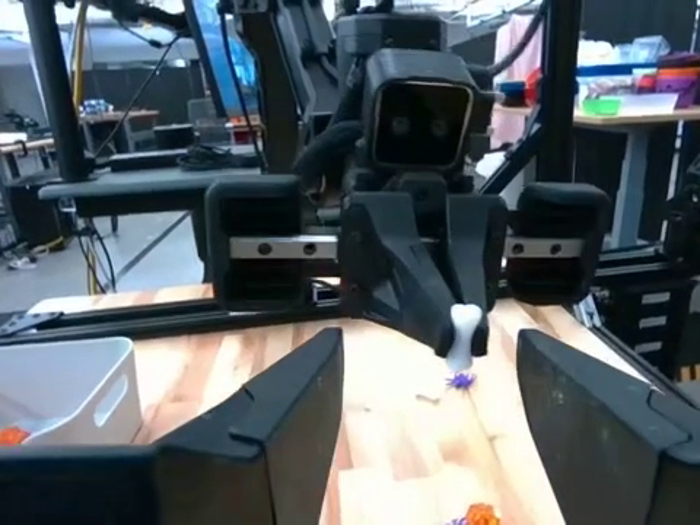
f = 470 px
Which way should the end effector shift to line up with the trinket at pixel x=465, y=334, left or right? Right
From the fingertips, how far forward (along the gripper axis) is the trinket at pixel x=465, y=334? Roughly 4.1 cm
